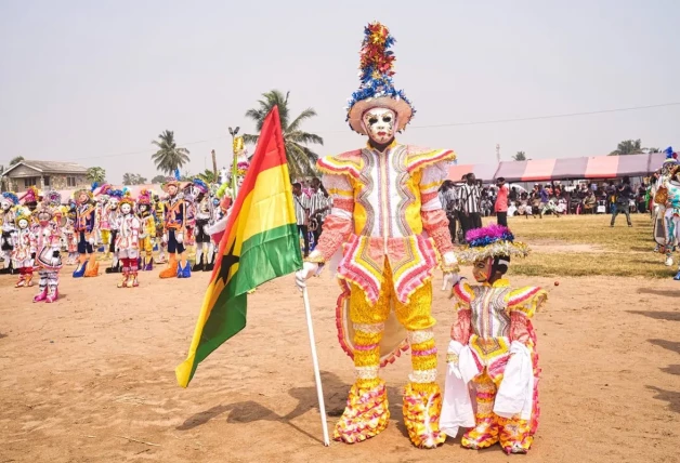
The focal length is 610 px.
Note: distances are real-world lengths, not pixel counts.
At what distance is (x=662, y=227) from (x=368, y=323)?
10953 mm

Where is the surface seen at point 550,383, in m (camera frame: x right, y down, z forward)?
(2.09, 1.51, 6.06)

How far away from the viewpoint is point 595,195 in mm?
37344

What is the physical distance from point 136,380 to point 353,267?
348 cm

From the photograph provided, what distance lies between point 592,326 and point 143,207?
38.2 ft

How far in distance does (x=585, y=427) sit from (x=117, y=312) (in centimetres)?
894

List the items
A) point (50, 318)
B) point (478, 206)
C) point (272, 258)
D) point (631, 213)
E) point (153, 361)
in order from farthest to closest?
point (631, 213) → point (478, 206) → point (50, 318) → point (153, 361) → point (272, 258)

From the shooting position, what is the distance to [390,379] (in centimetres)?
648

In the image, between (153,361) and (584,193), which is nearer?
(153,361)

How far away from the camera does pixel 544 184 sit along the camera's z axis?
47906 mm

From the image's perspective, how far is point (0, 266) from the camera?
24047 mm

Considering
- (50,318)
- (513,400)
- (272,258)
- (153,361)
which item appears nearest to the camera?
(513,400)

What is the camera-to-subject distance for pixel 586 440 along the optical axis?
15.1 feet

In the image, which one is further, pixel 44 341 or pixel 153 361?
pixel 44 341

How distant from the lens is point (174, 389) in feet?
21.3

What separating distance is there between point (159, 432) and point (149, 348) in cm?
323

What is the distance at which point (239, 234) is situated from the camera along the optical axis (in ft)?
17.1

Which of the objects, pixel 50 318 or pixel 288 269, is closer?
pixel 288 269

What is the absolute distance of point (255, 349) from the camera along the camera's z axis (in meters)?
7.95

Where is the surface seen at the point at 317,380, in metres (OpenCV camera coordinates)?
(-0.17, 1.16, 4.77)

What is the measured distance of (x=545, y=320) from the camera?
8.80 metres

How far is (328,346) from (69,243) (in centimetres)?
1767

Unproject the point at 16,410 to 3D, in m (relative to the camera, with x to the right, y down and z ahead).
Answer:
(-3.21, 1.78, 6.07)
